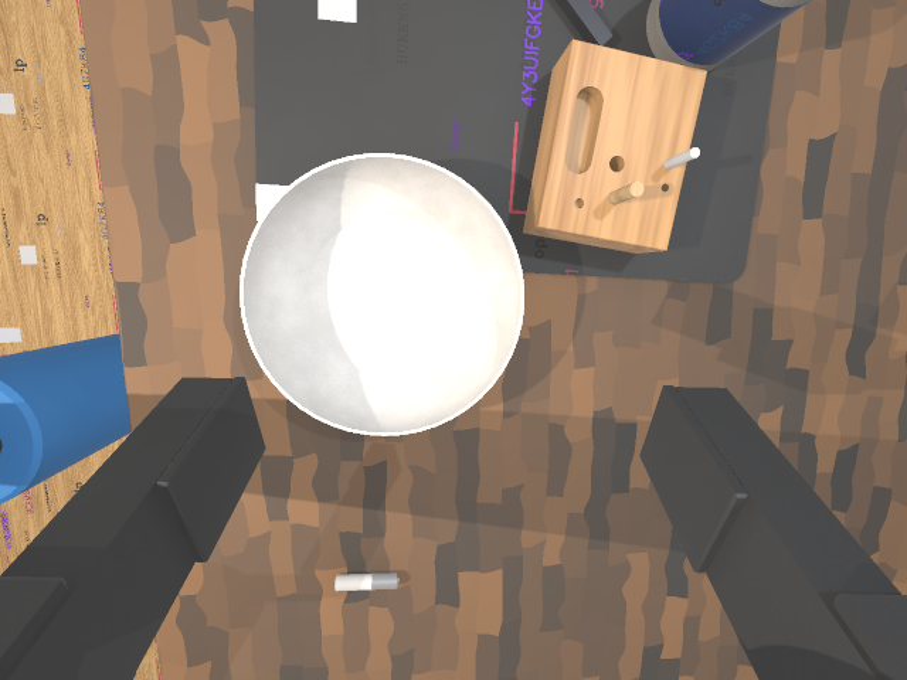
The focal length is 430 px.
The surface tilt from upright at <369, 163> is 12 degrees.
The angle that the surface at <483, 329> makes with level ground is 49 degrees.
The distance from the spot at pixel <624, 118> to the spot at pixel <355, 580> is 0.349 m.
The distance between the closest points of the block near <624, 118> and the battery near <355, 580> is 0.259 m.
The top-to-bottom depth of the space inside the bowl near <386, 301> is 0.043 m.
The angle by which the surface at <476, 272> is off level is 43 degrees.
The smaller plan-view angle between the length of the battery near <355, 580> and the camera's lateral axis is 2 degrees.
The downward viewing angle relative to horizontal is 80 degrees.
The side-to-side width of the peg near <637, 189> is 0.008 m.
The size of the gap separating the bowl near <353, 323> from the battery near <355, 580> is 0.128 m.
